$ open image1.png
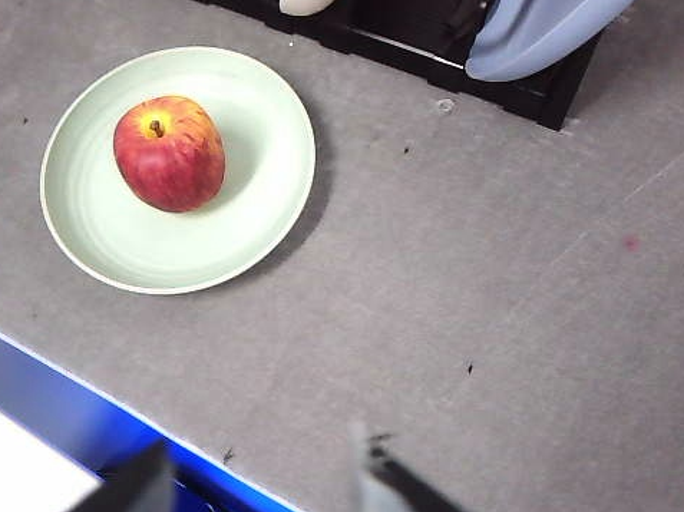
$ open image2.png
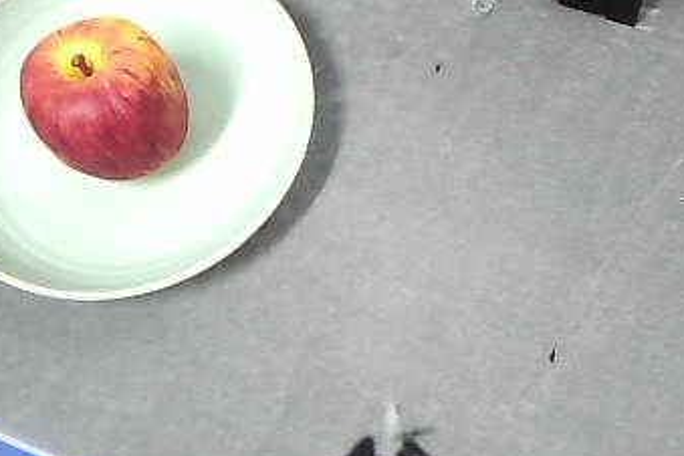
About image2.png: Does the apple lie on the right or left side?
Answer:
left
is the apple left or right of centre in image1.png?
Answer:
left
